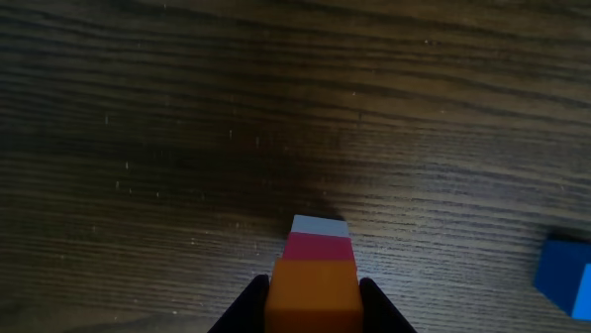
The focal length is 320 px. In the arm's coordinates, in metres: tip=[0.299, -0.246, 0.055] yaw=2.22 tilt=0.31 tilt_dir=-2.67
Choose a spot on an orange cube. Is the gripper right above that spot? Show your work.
Orange cube: pixel (312, 296)
Going straight down, the gripper lands at: (310, 298)
Offset right in the picture ≈ 0.001 m
Offset up in the picture ≈ 0.008 m
Picture right, in the arm's axes = (cos(yaw), sin(yaw)) = (cos(2.22), sin(2.22)) = (-0.605, 0.797)
Picture up, in the arm's axes = (-sin(yaw), cos(yaw)) = (-0.797, -0.605)
Move = offset right × picture right + offset up × picture up = 0.001 × (-0.605, 0.797) + 0.008 × (-0.797, -0.605) = (-0.007, -0.004) m
New position = tip + move = (0.299, -0.246) + (-0.007, -0.004) = (0.292, -0.250) m
Distance to move = √((-0.007)² + (-0.004)²) = 0.008 m
Lined up (within 0.02 m)? 0.008 < 0.02, so yes
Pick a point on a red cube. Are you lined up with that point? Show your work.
Red cube: pixel (321, 247)
Going straight down, the gripper lands at: (310, 298)
Offset right in the picture ≈ 0.003 m
Offset up in the picture ≈ 0.008 m
Picture right, in the arm's axes = (cos(yaw), sin(yaw)) = (cos(2.22), sin(2.22)) = (-0.605, 0.797)
Picture up, in the arm's axes = (-sin(yaw), cos(yaw)) = (-0.797, -0.605)
Move = offset right × picture right + offset up × picture up = 0.003 × (-0.605, 0.797) + 0.008 × (-0.797, -0.605) = (-0.008, -0.002) m
New position = tip + move = (0.299, -0.246) + (-0.008, -0.002) = (0.291, -0.248) m
Distance to move = √((-0.008)² + (-0.002)²) = 0.008 m
Lined up (within 0.02 m)? 0.008 < 0.02, so yes
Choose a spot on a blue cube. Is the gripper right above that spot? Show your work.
Blue cube: pixel (585, 282)
Going straight down, the gripper lands at: (310, 298)
Offset right in the picture ≈ 0.116 m
Offset up in the picture ≈ -0.013 m, after correcting for the viewing angle (in raw pixels, the point is above the landing spot)
Picture right, in the arm's axes = (cos(yaw), sin(yaw)) = (cos(2.22), sin(2.22)) = (-0.605, 0.797)
Picture up, in the arm's axes = (-sin(yaw), cos(yaw)) = (-0.797, -0.605)
Move = offset right × picture right + offset up × picture up = 0.116 × (-0.605, 0.797) + (-0.013) × (-0.797, -0.605) = (-0.060, 0.100) m
New position = tip + move = (0.299, -0.246) + (-0.060, 0.100) = (0.239, -0.146) m
Distance to move = √((-0.060)² + 0.100²) = 0.117 m
Lined up (within 0.02 m)? 0.117 ≥ 0.02, so no
